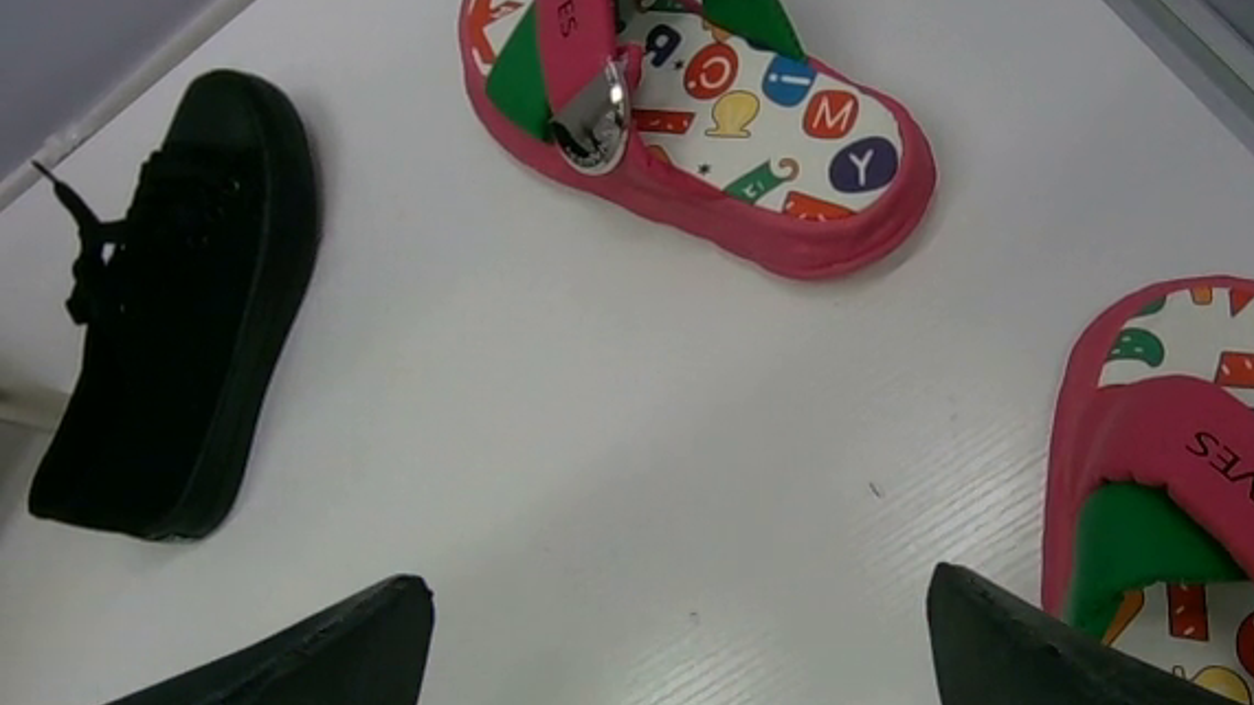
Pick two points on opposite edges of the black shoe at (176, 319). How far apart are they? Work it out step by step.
True span ~ 23.9 cm
Edges: (161, 539), (193, 84)
Span in pixels = sqrt((193 - 161)**2 + (539 - 84)**2) = 456 px
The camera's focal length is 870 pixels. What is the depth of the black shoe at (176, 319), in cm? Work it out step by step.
Distance = focal length * true span / span in pixels = 870 * 23.9 / 456 = 45.6 cm
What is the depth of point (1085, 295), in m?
0.34
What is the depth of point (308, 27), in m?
0.50
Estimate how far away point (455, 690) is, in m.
0.39
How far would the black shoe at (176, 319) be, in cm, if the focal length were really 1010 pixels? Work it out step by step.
Distance = focal length * true span / span in pixels = 1010 * 23.9 / 456 = 52.9 cm
